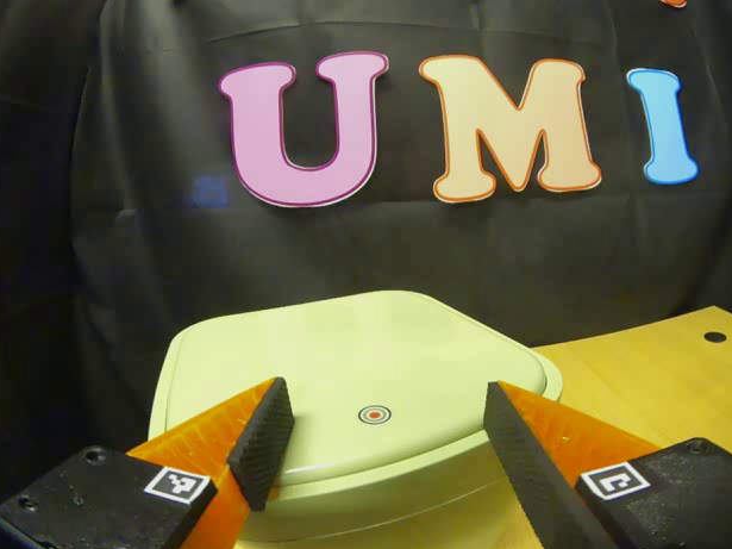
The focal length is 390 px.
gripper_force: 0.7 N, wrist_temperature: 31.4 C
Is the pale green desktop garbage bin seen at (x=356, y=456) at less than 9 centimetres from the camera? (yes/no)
no
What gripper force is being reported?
0.7 N
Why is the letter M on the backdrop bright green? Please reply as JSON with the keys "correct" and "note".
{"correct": false, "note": "The letter M is pale orange with a darker orange outline, not bright green."}
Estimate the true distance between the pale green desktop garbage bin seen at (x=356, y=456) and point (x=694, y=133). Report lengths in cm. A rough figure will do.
96
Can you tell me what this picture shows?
A two-fingered gripper reaches toward a pale green lidded container on a table, with colourful cut-out letters on a black cloth behind it.
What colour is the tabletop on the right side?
Yellowish wood colour
